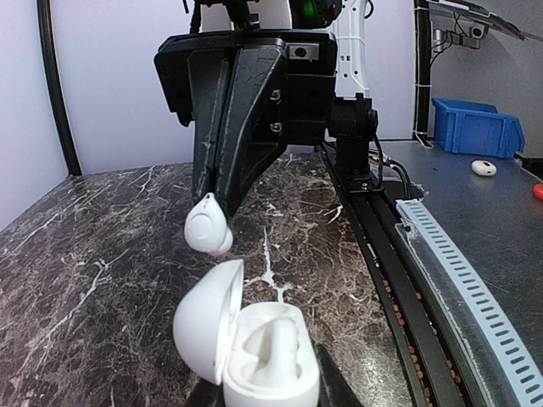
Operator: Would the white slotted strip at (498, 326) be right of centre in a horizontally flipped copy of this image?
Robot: no
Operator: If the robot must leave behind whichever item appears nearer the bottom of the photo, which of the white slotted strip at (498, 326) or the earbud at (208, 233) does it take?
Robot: the earbud
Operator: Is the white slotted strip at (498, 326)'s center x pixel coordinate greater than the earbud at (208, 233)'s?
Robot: yes
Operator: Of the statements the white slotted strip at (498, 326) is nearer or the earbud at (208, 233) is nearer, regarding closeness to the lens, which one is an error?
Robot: the white slotted strip is nearer
